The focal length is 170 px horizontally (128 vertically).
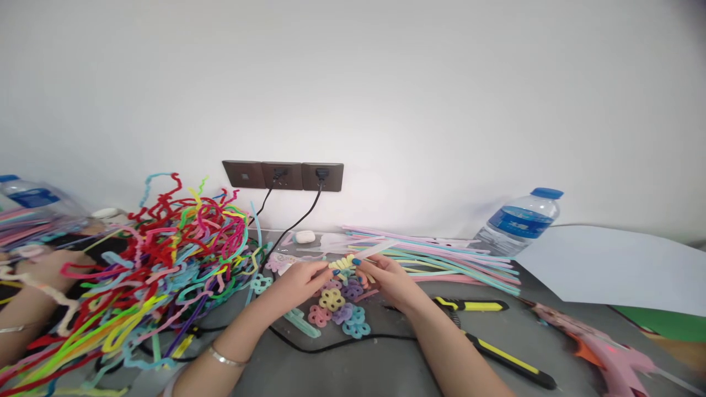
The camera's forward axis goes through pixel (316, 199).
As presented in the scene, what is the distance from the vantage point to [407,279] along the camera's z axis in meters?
0.26

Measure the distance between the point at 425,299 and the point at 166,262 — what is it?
37.0 cm

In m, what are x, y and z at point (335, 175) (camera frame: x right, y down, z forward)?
(0.039, -0.066, 0.351)

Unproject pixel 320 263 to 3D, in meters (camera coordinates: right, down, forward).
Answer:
(0.008, 0.142, 0.286)

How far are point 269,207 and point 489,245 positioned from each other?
1.691ft

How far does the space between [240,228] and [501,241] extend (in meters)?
0.52

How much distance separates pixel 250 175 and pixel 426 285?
1.512 ft

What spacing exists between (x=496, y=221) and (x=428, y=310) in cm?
26.8

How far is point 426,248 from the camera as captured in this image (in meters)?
0.36

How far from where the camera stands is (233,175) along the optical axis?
381 millimetres

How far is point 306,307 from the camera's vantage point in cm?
30.8

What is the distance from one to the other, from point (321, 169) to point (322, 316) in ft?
1.12

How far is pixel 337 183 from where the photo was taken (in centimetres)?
36.1

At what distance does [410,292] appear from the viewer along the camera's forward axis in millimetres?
237

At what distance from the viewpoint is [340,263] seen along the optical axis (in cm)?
29.2

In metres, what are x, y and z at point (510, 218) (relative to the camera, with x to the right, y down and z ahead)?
(0.353, 0.045, 0.312)

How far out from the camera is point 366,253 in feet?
0.97

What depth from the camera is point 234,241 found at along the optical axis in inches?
12.63
